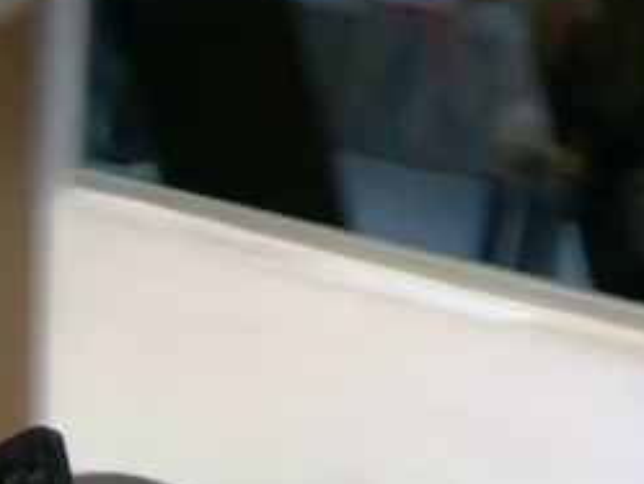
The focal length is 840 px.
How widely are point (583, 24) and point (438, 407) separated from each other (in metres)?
0.34

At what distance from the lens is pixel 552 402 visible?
2.200 ft

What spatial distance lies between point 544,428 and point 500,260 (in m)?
0.14

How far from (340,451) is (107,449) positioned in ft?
0.83

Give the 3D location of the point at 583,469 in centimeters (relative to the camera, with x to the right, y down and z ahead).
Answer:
(21.3, 18.5, 67.4)

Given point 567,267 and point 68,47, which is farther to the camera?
point 68,47

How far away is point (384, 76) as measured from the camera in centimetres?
70.2

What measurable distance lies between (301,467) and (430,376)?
0.16 meters

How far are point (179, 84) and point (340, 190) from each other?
18.2cm

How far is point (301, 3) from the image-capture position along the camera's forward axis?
2.349 feet

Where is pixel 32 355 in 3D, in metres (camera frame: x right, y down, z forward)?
(-0.275, 0.108, 0.863)

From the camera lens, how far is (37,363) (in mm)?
874

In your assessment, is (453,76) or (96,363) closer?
(453,76)

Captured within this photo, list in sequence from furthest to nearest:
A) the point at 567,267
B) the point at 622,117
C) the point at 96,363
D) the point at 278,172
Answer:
the point at 96,363 → the point at 278,172 → the point at 567,267 → the point at 622,117

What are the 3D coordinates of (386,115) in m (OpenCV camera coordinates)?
(0.057, -0.108, 0.710)

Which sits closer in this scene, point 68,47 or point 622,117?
point 622,117

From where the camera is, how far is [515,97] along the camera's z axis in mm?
659

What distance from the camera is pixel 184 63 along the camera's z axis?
0.78 meters

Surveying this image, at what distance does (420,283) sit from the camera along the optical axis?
27.64 inches

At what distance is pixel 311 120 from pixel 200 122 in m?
0.11

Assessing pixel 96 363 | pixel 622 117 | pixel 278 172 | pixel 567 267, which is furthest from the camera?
pixel 96 363

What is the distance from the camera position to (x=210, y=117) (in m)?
0.78

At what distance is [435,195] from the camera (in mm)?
710
